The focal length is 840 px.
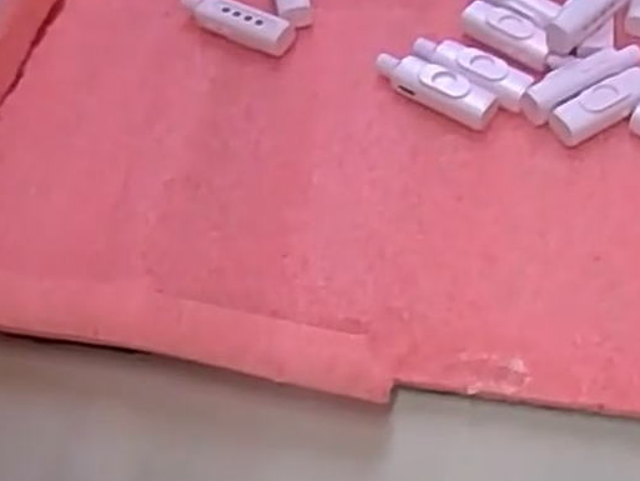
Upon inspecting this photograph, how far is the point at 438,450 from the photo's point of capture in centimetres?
28.5

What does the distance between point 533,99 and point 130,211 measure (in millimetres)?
167

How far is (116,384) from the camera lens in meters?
0.319

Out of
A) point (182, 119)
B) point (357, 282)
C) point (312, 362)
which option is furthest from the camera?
point (182, 119)

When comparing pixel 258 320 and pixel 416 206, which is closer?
pixel 258 320

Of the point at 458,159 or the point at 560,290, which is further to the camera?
the point at 458,159

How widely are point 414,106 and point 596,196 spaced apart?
8.6 centimetres

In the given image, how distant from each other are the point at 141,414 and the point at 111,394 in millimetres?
15

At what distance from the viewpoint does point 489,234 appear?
312mm

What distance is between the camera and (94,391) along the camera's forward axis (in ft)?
1.044

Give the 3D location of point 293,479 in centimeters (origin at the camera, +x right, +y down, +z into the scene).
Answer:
(-0.8, 7.9, 28.7)

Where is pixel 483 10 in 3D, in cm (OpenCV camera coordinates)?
(7.3, -10.3, 36.5)

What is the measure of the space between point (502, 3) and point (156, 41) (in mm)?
160

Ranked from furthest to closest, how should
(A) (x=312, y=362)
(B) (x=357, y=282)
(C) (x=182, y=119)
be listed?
(C) (x=182, y=119), (B) (x=357, y=282), (A) (x=312, y=362)

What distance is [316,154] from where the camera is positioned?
1.130ft

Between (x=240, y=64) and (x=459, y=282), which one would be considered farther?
(x=240, y=64)

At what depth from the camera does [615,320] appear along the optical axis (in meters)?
0.286

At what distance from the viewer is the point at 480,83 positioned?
0.340 m

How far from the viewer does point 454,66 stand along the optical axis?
345 millimetres

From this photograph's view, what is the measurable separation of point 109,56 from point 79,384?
155 millimetres

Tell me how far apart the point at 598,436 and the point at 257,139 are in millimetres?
178

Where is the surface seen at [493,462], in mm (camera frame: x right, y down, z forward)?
(58, 74, 279)

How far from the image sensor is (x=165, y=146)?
35.8 cm
